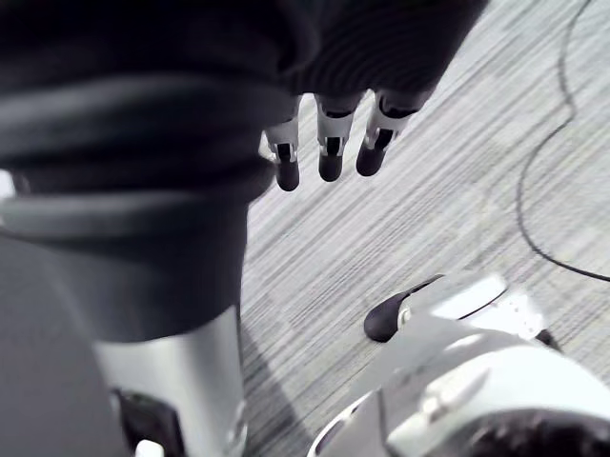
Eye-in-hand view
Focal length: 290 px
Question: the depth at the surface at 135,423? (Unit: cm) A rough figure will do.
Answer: 8

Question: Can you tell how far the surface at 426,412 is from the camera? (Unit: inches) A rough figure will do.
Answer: 6

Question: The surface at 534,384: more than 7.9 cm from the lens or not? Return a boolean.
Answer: True

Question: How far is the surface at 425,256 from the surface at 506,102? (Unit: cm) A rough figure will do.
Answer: 36

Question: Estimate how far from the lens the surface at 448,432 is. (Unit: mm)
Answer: 129

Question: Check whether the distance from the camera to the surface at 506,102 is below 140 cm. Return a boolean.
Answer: True

